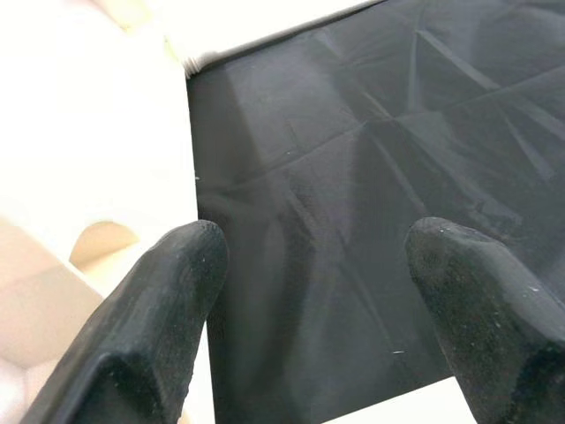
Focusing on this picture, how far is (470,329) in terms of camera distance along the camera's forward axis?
7.2 centimetres

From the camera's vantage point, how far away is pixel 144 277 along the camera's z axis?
6.7 centimetres

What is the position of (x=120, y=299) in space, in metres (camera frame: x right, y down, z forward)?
(-0.029, 0.016, 0.063)

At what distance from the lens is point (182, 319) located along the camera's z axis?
69 mm

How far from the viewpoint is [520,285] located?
63mm

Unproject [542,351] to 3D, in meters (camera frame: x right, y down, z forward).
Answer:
(0.040, 0.022, 0.055)

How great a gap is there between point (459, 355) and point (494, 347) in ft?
0.043

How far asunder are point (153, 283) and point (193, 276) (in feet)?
0.038

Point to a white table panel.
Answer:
(87, 150)

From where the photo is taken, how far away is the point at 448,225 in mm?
86

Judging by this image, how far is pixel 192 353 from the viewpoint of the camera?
0.077m

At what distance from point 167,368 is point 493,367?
0.193 ft

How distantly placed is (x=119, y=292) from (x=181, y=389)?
24 millimetres

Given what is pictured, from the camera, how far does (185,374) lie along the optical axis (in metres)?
0.073

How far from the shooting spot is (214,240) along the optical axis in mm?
91
